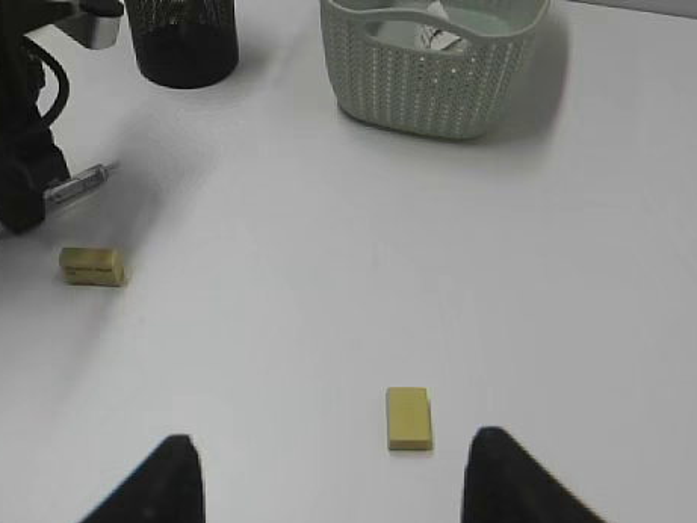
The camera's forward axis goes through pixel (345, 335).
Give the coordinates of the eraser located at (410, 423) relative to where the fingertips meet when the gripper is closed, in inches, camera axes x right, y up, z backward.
(1.4, -0.8, -10.0)

